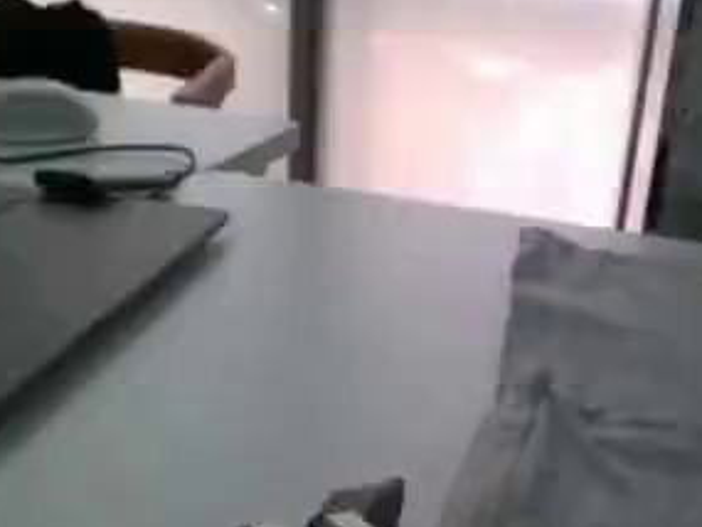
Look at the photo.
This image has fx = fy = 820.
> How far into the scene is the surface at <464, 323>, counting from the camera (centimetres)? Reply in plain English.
Relative to the camera, the surface at <464, 323> sits at a depth of 38.1 cm.
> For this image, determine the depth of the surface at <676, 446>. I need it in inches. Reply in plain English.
From the viewpoint of this photo, the surface at <676, 446> is 11.1 in away.
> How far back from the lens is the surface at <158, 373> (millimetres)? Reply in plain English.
From the lens, the surface at <158, 373> is about 329 mm away.
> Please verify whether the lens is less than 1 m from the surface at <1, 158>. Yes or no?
yes
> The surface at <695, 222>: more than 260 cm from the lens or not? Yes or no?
no
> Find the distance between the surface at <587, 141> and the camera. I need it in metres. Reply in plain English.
The camera sees the surface at <587, 141> at a depth of 1.591 m.
